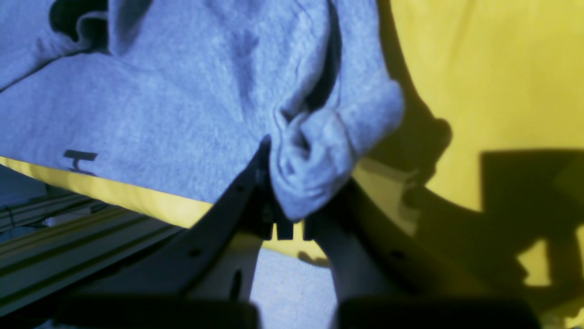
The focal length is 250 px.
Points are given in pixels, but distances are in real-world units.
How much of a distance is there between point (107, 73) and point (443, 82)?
227 millimetres

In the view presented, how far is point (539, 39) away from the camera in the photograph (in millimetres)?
106

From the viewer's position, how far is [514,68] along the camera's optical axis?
110mm

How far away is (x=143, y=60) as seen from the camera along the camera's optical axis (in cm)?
17.4

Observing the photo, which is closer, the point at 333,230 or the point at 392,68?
the point at 333,230

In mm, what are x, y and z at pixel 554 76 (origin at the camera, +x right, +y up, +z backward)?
(113, 38, -106)

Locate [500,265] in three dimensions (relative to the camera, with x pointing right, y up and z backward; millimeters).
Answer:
(106, -51, -127)

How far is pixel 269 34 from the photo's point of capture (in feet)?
0.43

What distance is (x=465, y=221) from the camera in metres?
0.13

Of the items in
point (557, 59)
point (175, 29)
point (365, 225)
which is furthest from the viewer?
point (175, 29)

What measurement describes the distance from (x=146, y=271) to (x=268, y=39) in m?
0.12

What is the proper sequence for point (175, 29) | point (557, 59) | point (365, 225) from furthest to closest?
point (175, 29) → point (557, 59) → point (365, 225)

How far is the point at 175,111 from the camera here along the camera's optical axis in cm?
16.6

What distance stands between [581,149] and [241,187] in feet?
0.48

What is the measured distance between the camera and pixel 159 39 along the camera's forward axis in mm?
166

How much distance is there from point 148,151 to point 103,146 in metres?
0.05

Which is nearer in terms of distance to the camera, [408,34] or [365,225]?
[365,225]

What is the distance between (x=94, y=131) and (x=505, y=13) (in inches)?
10.52

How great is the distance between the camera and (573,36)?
0.10m

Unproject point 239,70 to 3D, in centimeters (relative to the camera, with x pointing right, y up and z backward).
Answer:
(-3.0, 5.3, -14.2)

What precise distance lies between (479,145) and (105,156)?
0.800ft

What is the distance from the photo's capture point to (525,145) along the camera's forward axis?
0.374 ft
